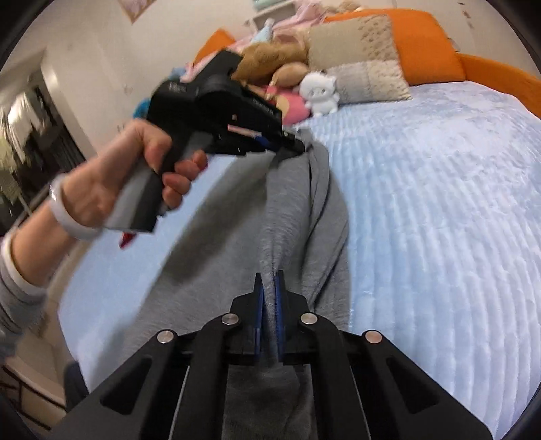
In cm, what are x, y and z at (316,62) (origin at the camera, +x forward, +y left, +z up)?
(55.3, -16.1, 57.6)

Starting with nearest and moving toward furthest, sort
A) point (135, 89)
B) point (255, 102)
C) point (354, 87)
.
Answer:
point (255, 102), point (354, 87), point (135, 89)

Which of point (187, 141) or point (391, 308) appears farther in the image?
point (187, 141)

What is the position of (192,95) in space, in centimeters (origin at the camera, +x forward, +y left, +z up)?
(13.8, 6.6, 10.8)

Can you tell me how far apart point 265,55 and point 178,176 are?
0.67m

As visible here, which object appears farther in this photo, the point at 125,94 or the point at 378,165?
the point at 125,94

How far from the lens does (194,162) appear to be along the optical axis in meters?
0.17

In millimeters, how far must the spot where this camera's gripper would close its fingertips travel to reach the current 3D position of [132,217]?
118

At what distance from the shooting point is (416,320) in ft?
0.38

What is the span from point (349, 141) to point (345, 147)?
0.093 feet

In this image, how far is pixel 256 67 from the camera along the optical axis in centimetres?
57.1

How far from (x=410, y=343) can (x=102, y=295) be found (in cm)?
68.7

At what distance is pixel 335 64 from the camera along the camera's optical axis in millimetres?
519

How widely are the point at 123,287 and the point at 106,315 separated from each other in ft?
0.29

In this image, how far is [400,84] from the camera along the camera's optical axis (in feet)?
1.53

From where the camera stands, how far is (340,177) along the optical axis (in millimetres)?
290

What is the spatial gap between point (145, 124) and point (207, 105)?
0.05 meters

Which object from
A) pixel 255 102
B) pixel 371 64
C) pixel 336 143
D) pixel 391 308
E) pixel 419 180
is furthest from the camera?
pixel 371 64

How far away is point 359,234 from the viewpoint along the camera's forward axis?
0.20 metres

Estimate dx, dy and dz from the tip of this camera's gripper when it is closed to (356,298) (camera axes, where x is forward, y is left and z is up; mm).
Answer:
(27, -71, -25)

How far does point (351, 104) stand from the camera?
0.63 metres

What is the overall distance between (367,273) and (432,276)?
0.06 meters

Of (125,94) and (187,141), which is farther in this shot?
(125,94)

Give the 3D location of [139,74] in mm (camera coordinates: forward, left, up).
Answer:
(1050, 1030, 1174)

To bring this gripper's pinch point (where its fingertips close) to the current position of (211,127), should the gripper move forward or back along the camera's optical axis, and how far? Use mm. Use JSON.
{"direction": "forward", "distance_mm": 31}

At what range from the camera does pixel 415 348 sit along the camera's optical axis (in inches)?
3.99

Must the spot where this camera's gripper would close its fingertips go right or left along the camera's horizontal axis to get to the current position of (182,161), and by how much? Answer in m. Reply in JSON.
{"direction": "left", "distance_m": 0.079}
